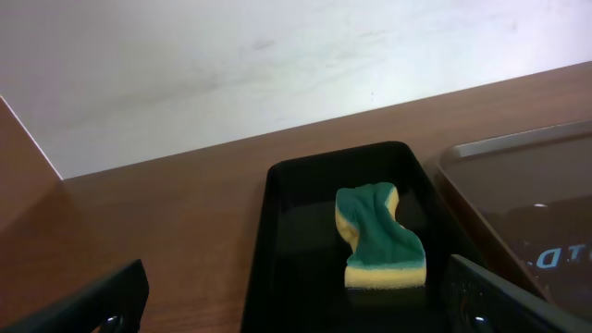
What's the spacing between the jaw tips and the sponge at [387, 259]? I need it in cm.
18.4 centimetres.
